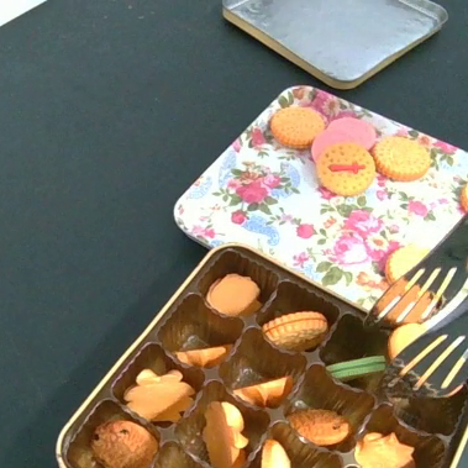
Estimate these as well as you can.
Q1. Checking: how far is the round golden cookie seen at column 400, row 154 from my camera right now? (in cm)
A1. about 45.5 centimetres

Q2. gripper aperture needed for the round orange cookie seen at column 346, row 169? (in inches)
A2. about 1.9 inches

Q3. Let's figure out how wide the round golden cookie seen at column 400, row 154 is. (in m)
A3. about 0.049 metres

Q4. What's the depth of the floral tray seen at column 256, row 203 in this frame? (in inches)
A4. about 17.4 inches

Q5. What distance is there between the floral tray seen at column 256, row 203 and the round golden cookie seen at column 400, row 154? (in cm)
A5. about 13.4 centimetres

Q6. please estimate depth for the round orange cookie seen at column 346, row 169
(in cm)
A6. about 44.3 centimetres

